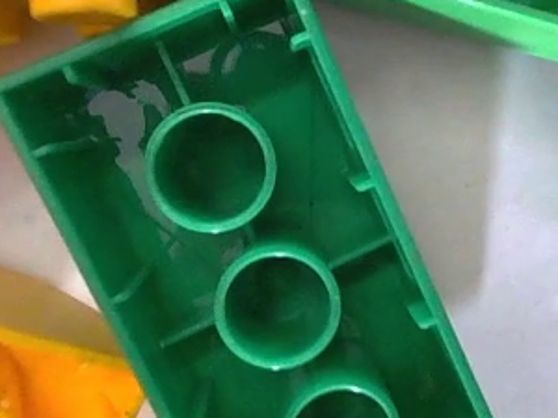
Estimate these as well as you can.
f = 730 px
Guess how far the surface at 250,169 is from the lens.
8 cm
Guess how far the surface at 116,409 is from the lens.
9 cm
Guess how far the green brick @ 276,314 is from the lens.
9 cm
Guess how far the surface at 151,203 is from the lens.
9 cm
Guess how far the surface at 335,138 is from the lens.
8 cm
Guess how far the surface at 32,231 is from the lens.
10 cm
